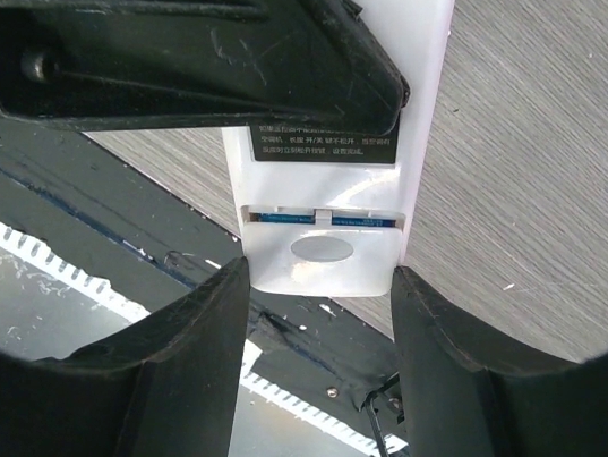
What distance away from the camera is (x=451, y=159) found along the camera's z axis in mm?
273

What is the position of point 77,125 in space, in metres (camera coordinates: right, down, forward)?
(-0.045, -0.021, 0.090)

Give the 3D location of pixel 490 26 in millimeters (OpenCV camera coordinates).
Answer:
(102, -110, 232)

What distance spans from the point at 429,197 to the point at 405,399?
197mm

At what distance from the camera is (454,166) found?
0.275 meters

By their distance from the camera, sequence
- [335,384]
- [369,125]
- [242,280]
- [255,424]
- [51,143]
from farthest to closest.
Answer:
[255,424]
[335,384]
[51,143]
[242,280]
[369,125]

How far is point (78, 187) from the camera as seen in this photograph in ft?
1.036

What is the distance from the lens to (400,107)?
0.094 m

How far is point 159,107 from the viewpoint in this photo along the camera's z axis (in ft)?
0.301

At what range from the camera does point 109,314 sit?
1.229 ft

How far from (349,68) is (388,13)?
15 mm

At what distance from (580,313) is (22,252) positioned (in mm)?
428

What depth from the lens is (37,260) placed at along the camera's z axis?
0.353 metres

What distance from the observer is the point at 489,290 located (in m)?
0.322

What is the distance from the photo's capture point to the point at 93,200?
12.60 inches

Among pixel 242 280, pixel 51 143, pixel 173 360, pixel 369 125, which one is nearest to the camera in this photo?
pixel 173 360

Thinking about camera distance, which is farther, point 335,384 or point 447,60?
point 335,384

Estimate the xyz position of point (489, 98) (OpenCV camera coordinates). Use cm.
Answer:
(10.9, -7.6, 25.1)

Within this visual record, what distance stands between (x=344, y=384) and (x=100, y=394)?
363 mm

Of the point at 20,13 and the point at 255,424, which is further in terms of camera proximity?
the point at 255,424

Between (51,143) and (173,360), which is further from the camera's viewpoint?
(51,143)

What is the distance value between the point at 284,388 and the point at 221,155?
0.723 ft

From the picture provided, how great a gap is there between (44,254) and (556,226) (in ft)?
1.228
